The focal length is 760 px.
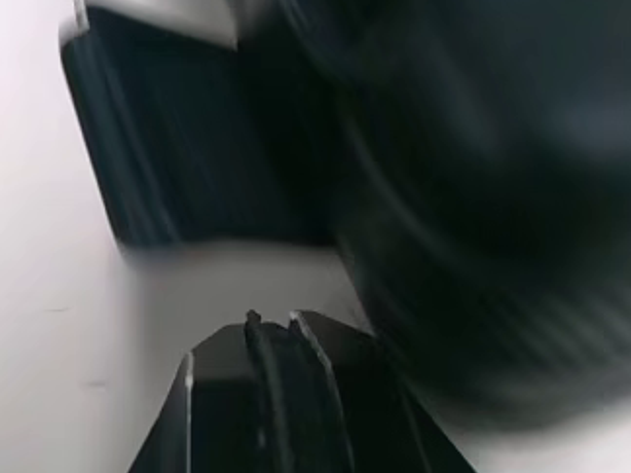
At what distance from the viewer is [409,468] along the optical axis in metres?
0.066

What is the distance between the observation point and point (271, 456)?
6.4 centimetres

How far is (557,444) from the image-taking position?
3.47 inches

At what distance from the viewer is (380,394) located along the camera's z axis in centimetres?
7.2

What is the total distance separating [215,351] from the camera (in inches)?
3.05

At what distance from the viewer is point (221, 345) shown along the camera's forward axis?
78 millimetres

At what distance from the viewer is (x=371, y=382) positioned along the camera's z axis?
73 mm

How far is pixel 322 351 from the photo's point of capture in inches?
2.92

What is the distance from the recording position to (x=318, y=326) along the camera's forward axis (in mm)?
77
